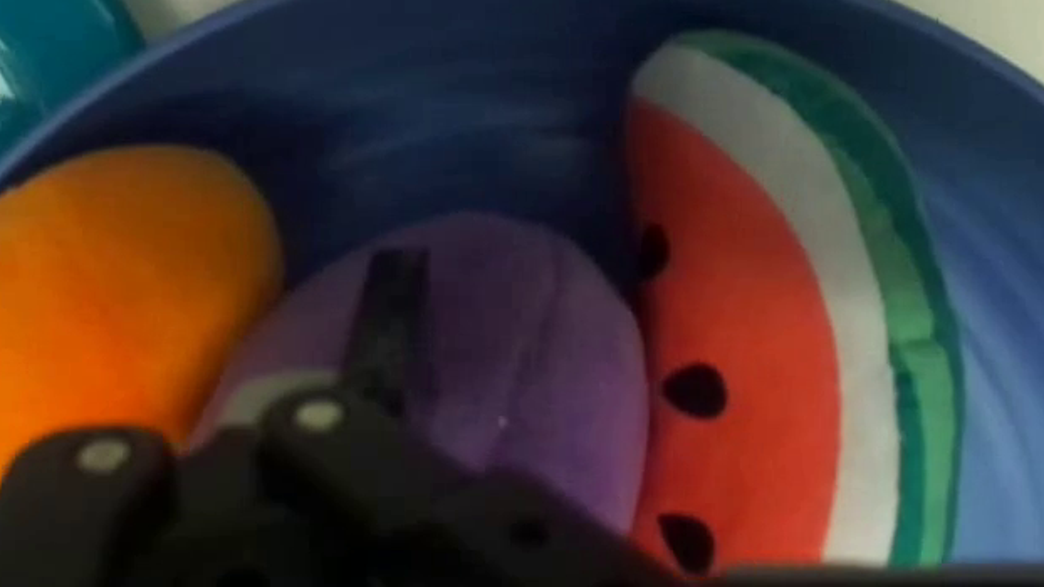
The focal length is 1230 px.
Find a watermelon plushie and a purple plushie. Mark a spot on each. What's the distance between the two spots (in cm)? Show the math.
Watermelon plushie: pixel (806, 408), depth ≈ 17.1 cm
Purple plushie: pixel (531, 358), depth ≈ 17.0 cm
Offset across the image ≈ 3.9 cm
Depth offset = 17.1 − 17.0 = 0.1 cm
Straight-line distance = √(offset across the image² + depth offset²) = √(3.9² + 0.1²) = 3.9 cm
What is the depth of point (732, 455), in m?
0.176
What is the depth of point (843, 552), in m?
0.170
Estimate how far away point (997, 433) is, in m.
0.226
